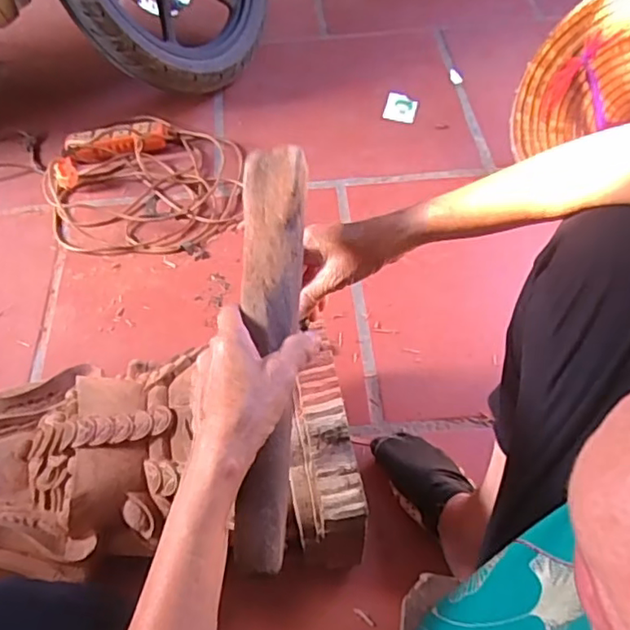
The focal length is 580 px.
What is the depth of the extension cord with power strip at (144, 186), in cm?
108.2
